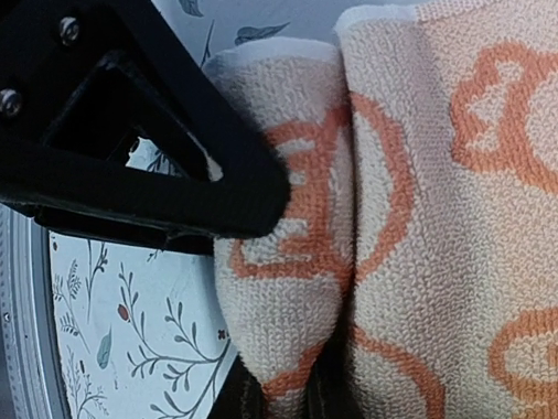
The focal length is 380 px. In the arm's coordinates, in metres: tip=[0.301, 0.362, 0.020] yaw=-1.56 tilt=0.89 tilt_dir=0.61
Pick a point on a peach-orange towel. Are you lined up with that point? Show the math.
Peach-orange towel: pixel (452, 142)
Spot straight below the gripper: (304, 349)
Gap right in the image ≈ 0.047 m
Gap up in the image ≈ 0.053 m
Image right, in the arm's axes = (cos(yaw), sin(yaw)) = (cos(-1.56), sin(-1.56)) = (0.011, -1.000)
Image up, in the arm's axes = (-sin(yaw), cos(yaw)) = (1.000, 0.011)
Move = gap right × image right + gap up × image up = 0.047 × (0.011, -1.000) + 0.053 × (1.000, 0.011) = (0.054, -0.046) m
Goal = tip + move = (0.301, 0.362) + (0.054, -0.046) = (0.355, 0.316) m
Distance to move = √(0.054² + (-0.046)²) = 0.071 m
Lined up (within 0.02 m)? 0.071 ≥ 0.02, so no
